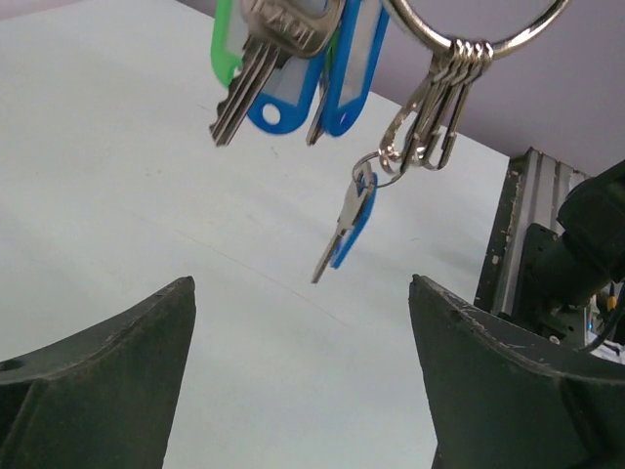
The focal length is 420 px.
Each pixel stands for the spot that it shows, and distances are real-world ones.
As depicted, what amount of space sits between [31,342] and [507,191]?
576 mm

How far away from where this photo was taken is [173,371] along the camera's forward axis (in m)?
0.122

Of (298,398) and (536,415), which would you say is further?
(298,398)

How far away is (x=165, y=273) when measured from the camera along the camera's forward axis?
35.7 centimetres

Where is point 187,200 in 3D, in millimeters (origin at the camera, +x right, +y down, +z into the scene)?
(-125, -34, 420)

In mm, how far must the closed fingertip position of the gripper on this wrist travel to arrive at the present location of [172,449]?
190

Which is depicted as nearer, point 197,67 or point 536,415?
point 536,415

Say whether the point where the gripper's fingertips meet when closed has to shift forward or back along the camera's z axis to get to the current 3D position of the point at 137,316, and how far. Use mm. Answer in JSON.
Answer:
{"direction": "back", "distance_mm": 46}

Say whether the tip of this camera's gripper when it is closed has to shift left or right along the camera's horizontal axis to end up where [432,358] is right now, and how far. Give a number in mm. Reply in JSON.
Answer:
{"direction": "right", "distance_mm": 38}

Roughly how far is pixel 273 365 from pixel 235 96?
0.826 ft

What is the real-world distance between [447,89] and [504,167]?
579 millimetres

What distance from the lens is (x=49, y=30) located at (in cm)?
56.9

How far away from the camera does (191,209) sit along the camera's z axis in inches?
16.33

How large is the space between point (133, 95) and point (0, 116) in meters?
0.144

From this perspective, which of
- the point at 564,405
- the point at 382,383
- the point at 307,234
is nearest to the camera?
the point at 564,405

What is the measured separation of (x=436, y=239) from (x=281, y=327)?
0.220 metres

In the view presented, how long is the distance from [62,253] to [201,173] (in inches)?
6.39

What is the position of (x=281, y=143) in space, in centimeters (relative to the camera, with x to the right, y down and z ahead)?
(-3.9, -11.5, 52.8)

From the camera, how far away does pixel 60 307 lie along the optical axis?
1.026 ft

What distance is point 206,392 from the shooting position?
0.299 meters

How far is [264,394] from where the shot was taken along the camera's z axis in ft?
1.011

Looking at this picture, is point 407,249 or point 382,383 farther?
point 407,249

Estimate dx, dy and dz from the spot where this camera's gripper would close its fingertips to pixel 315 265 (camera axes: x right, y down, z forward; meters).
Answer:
(0.007, 0.010, 0.258)

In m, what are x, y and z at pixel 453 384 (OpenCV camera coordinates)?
(0.036, 0.038, 0.106)

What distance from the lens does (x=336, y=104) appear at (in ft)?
0.396

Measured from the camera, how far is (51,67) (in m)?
0.514

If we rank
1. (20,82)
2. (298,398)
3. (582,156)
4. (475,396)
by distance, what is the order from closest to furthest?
(475,396) → (298,398) → (20,82) → (582,156)
